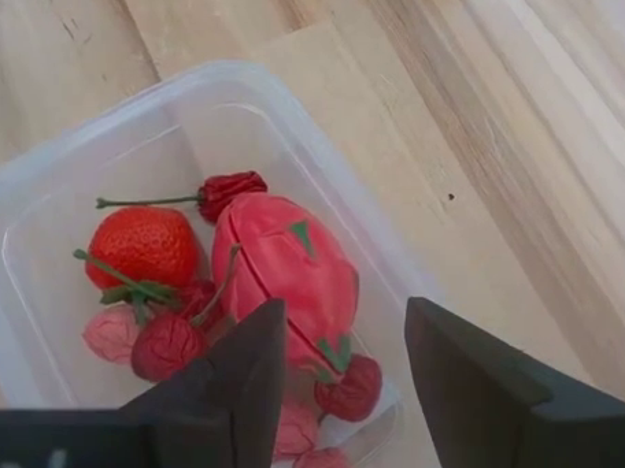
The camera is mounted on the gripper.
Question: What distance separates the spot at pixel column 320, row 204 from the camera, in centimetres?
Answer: About 20.2 centimetres.

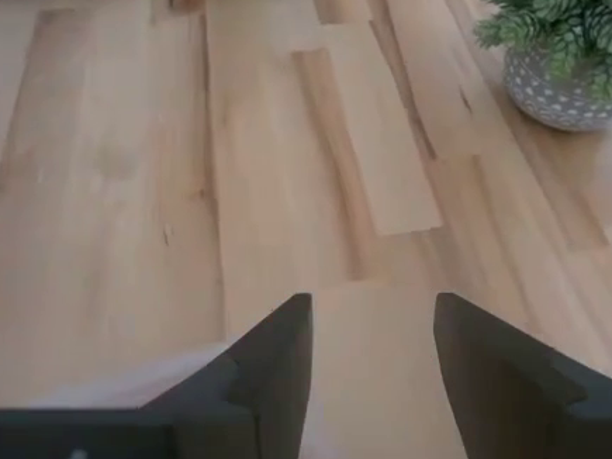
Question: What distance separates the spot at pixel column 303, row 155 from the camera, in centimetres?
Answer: About 30.5 centimetres.

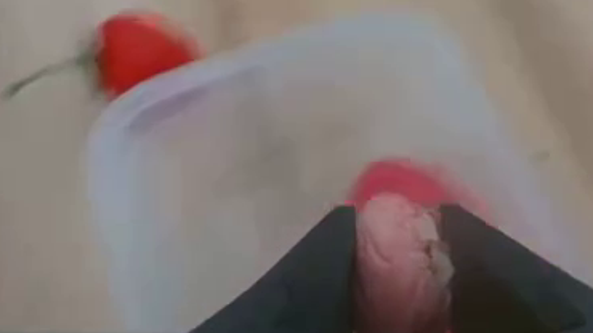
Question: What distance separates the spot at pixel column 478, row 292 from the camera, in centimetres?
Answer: About 7.9 centimetres.

